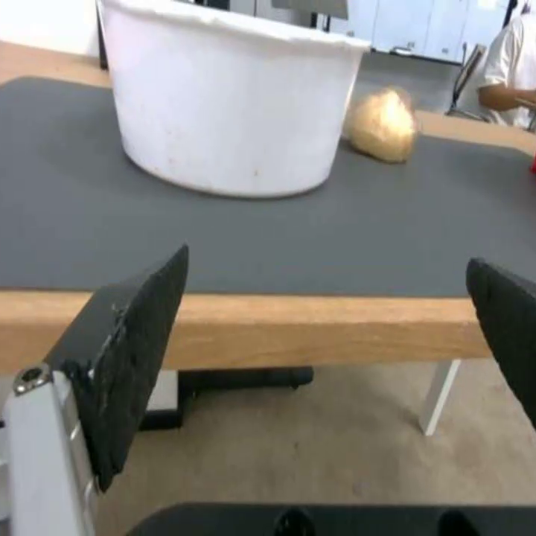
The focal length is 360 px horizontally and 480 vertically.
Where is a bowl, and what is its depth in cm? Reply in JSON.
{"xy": [231, 111], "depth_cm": 25.2}
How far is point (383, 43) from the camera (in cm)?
280.6
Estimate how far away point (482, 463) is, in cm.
116.4
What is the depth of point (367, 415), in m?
1.234
